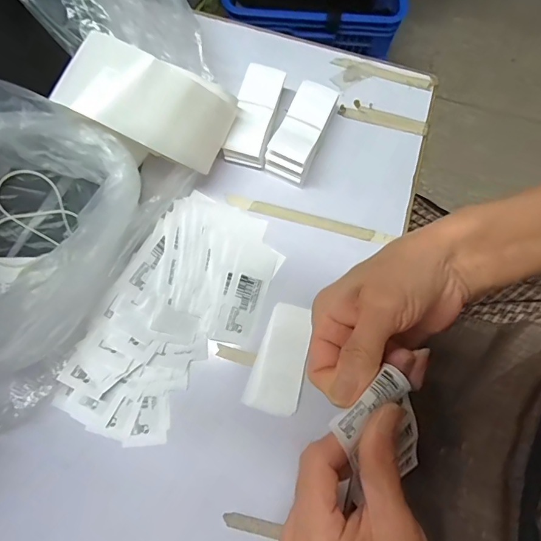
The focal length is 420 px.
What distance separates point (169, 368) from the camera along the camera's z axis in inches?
11.96

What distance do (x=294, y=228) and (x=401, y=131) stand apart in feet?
0.414

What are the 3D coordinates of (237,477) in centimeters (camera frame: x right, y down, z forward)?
(-2.3, 14.4, 29.6)

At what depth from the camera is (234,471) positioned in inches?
11.68

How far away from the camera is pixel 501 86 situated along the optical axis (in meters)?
1.265

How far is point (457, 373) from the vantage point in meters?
0.366

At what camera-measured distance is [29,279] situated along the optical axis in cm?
25.0

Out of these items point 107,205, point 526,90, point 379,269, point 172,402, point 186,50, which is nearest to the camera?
point 379,269

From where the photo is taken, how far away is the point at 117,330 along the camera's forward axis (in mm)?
288

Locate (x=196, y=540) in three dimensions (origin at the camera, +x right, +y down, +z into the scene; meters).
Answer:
(-0.050, 0.181, 0.285)

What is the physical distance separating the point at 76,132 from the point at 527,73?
1.426 metres

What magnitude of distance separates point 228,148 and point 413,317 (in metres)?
0.190

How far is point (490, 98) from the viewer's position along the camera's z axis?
125.8cm

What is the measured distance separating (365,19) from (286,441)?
94.6 centimetres

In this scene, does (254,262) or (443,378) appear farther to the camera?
(443,378)

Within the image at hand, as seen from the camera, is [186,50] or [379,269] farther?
[186,50]

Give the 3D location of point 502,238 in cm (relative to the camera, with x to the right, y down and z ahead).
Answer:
(13.7, -1.9, 25.1)

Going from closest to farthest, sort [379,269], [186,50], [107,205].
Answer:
[379,269]
[107,205]
[186,50]

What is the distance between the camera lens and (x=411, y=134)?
0.359m

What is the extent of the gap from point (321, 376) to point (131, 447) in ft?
0.480

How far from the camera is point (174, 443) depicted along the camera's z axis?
0.975 feet

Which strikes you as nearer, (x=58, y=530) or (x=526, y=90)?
(x=58, y=530)

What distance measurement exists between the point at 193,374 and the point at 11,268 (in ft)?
0.497
